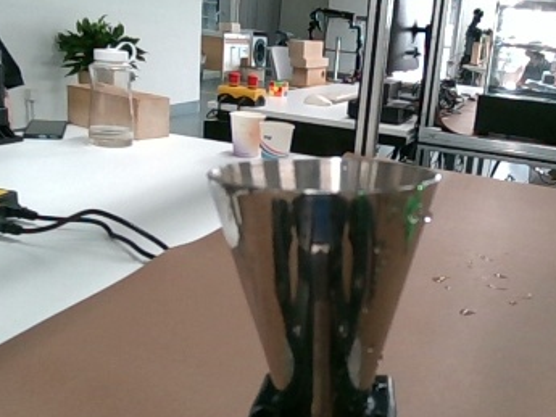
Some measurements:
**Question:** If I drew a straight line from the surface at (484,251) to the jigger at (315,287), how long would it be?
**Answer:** 75.1 cm

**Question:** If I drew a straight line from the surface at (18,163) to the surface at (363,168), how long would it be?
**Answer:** 112.0 cm

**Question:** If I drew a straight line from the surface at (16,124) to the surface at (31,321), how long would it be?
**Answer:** 89.5 cm

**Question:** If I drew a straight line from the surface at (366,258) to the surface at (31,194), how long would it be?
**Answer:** 93.9 cm

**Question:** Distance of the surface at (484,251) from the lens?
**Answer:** 81.4 cm

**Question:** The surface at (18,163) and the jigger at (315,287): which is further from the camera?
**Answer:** The surface at (18,163)

